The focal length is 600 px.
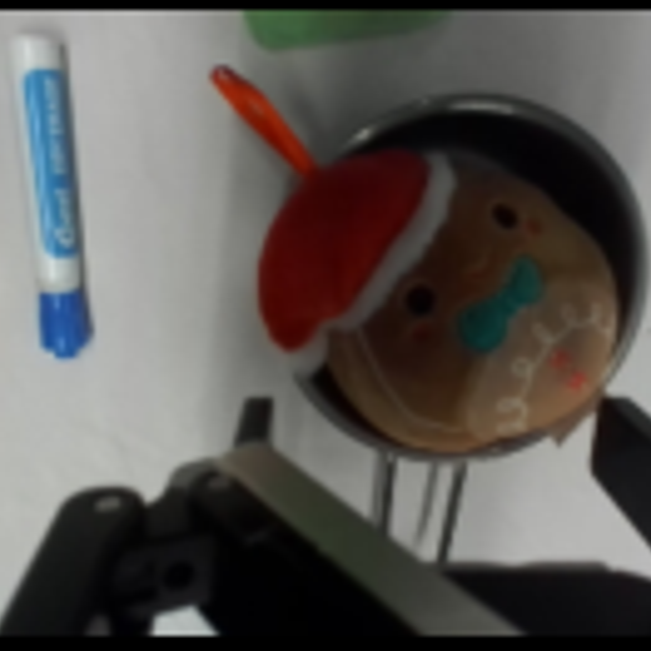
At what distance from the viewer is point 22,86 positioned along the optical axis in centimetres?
21.3

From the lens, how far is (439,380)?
17.1cm

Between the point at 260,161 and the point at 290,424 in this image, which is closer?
the point at 260,161

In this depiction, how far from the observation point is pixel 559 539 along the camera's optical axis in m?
0.300

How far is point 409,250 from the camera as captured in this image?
168 millimetres

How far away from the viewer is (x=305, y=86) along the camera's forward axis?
0.762 ft

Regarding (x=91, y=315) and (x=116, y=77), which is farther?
(x=91, y=315)

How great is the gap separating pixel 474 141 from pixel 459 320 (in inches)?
2.85

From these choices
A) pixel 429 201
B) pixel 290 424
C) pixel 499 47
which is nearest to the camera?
pixel 429 201

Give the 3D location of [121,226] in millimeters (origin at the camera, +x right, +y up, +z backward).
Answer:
(-83, 40, -243)

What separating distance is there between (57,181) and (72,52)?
0.159 feet

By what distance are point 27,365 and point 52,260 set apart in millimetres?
56

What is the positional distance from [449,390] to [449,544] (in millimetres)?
155

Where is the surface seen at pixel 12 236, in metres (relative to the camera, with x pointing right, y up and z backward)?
(-0.127, 0.036, -0.242)

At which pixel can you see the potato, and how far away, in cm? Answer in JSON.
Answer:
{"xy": [464, 300], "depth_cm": 16.7}

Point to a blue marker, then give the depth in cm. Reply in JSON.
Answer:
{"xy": [52, 191], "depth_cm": 22.4}

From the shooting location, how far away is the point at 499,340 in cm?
16.7

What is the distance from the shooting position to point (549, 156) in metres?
0.204

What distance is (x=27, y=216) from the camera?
0.787ft
